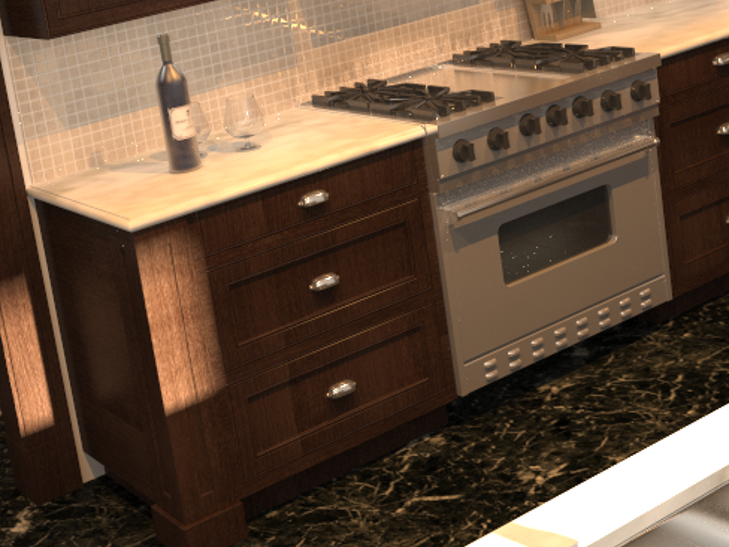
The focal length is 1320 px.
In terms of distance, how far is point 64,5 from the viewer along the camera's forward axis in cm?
328

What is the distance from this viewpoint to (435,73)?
433 cm

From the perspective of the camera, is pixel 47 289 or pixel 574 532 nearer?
pixel 574 532

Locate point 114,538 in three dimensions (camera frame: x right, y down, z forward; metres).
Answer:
(-0.67, 0.70, 3.61)

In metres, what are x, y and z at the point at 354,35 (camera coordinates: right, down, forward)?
(-0.03, -0.77, 4.23)

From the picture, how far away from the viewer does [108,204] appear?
3330 millimetres

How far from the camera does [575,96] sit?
395cm

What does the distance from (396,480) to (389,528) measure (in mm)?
244

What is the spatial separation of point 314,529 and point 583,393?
3.29 feet

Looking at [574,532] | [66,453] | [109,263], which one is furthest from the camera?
[66,453]

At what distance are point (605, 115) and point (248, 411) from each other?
56.3 inches

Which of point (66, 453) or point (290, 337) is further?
point (66, 453)

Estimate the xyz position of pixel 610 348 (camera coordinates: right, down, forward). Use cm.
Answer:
(77, 23, 437)

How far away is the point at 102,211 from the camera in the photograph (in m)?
3.29

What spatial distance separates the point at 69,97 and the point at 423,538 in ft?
4.97

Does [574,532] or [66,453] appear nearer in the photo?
[574,532]

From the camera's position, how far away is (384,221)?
144 inches

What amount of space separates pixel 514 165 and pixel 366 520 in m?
1.08

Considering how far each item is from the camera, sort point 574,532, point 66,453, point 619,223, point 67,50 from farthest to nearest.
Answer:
point 619,223, point 66,453, point 67,50, point 574,532

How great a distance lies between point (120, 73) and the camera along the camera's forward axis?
374 cm

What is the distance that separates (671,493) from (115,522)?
229 centimetres

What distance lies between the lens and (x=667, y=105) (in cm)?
428

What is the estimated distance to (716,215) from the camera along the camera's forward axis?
453 cm
